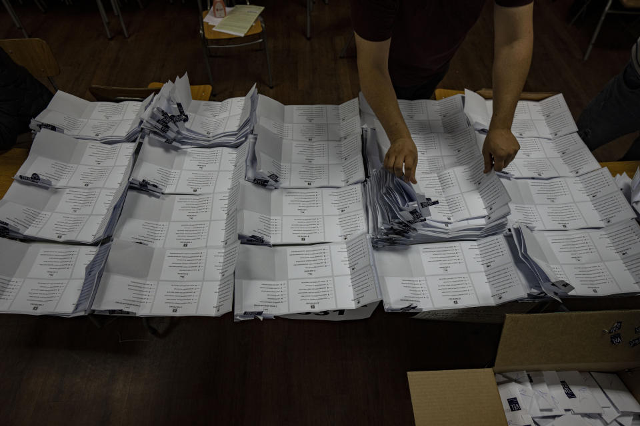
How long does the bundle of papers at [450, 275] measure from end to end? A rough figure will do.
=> 0.3 m
